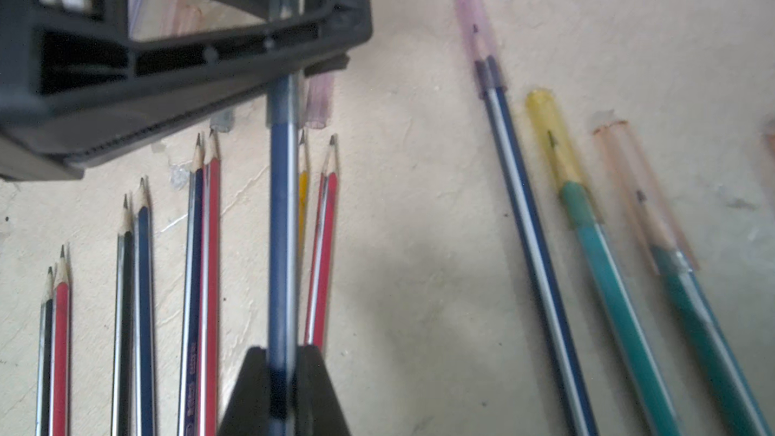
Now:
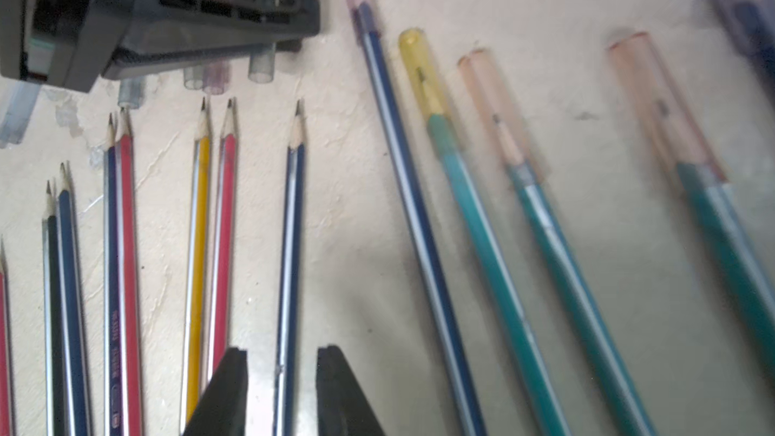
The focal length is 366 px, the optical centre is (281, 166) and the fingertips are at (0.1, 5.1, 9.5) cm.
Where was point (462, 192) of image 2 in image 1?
[600, 269]
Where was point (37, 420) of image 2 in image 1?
out of view
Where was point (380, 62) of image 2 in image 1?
[507, 120]
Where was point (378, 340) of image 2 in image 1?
[493, 416]
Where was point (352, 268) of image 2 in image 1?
[464, 332]
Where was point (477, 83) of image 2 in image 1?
[619, 155]
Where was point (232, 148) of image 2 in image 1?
[334, 187]
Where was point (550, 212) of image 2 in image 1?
[707, 304]
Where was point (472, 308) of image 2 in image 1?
[606, 396]
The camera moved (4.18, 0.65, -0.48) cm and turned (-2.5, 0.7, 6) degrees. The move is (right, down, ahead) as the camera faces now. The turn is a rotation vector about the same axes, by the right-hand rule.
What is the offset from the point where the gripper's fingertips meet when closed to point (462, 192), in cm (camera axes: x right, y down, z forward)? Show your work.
Same point in image 1: (600, 269)
Lens distortion: small
With the camera's turn undone = (600, 269) rotated by (2.5, -0.7, -6) degrees = (597, 218)
Disparity in x = 597 - 462 = 135 px
Pixels from centre = 597 - 281 = 316 px
Depth = (focal length * move right - pixels from centre * move ahead) / disparity = (366 * 4.18 - 316 * (-0.48)) / 135 = (1529.88 - (-151.68)) / 135 = 1681.56 / 135 = 12.5 cm
Right of the camera = (x - centre x) * depth / focal length = (462 - 281) * 12.5 / 366 = 6.2 cm
Down from the camera = (y - centre y) * depth / focal length = (192 - 166) * 12.5 / 366 = 0.9 cm
Offset = (right, down, depth) - fingertips = (6.2, 0.9, 12.5) - (0.1, 5.1, 9.5) = (6.1, -4.2, 3.0) cm
Between the fingers? no
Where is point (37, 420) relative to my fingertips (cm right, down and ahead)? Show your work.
Same point in image 1: out of view, so can't triangulate
Estimated depth ≈ 17.0 cm
Right of the camera ≈ -11.4 cm
Down from the camera ≈ 11.0 cm
Offset = (right, down, depth) - fingertips = (-11.4, 11.0, 17.0) - (0.1, 5.1, 9.5) = (-11.5, 5.9, 7.5) cm
Between the fingers? no
